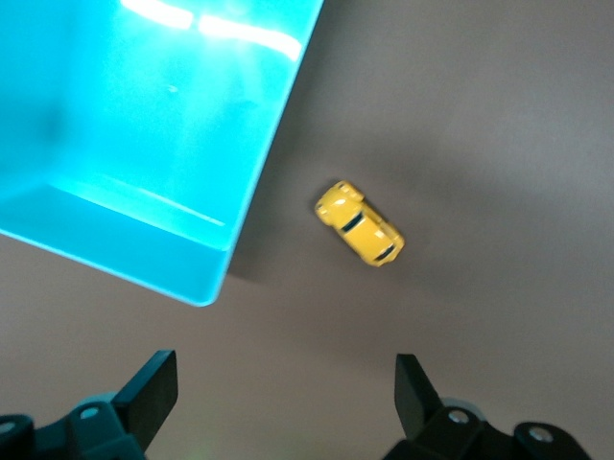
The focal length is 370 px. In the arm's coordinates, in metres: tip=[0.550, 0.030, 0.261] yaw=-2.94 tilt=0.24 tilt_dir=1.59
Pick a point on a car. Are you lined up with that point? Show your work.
Car: pixel (360, 222)
Going straight down, the gripper lands at: (310, 214)
Gap right in the image ≈ 0.053 m
Gap up in the image ≈ -0.002 m
Image right, in the arm's axes = (cos(yaw), sin(yaw)) = (cos(-2.94), sin(-2.94)) = (-0.980, -0.200)
Image up, in the arm's axes = (-sin(yaw), cos(yaw)) = (0.200, -0.980)
Move = gap right * image right + gap up * image up = 0.053 * (-0.980, -0.200) + (-0.002) * (0.200, -0.980) = (-0.052, -0.009) m
Target = tip + move = (0.550, 0.030) + (-0.052, -0.009) = (0.498, 0.021) m
Length of the move = sqrt((-0.052)^2 + (-0.009)^2) = 0.053 m
Lined up (within 0.02 m)? 0.053 >= 0.02, so no
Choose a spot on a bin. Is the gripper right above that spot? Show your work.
Bin: pixel (207, 268)
Going straight down, the gripper lands at: (310, 214)
Gap right in the image ≈ -0.107 m
Gap up in the image ≈ -0.046 m
Image right, in the arm's axes = (cos(yaw), sin(yaw)) = (cos(-2.94), sin(-2.94)) = (-0.980, -0.200)
Image up, in the arm's axes = (-sin(yaw), cos(yaw)) = (0.200, -0.980)
Move = gap right * image right + gap up * image up = -0.107 * (-0.980, -0.200) + (-0.046) * (0.200, -0.980) = (0.096, 0.066) m
Target = tip + move = (0.550, 0.030) + (0.096, 0.066) = (0.646, 0.096) m
Length of the move = sqrt(0.096^2 + 0.066^2) = 0.116 m
Lined up (within 0.02 m)? 0.116 >= 0.02, so no
